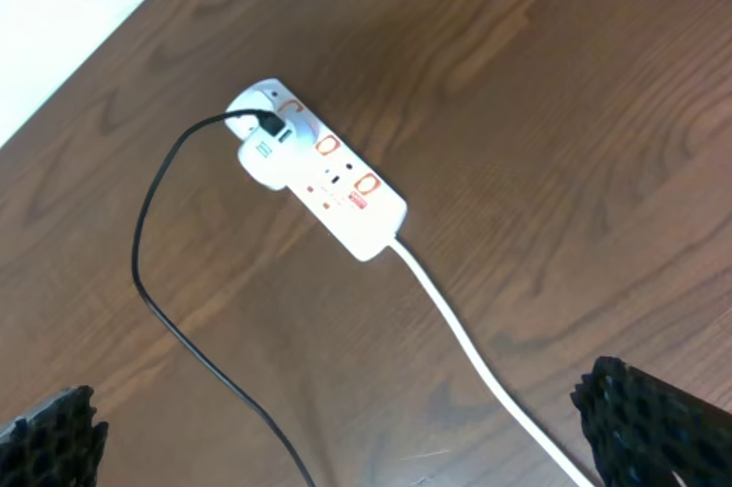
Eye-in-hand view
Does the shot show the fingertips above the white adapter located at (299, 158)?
No.
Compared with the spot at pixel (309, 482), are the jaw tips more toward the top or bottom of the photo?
The jaw tips are closer to the top edge than the spot at pixel (309, 482).
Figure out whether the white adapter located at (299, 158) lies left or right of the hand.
Left, no doubt.
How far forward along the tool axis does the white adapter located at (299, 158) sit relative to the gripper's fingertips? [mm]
Looks like 359 mm.
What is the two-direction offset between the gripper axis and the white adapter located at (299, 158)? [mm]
Shift 21 mm to the left and 49 mm down.
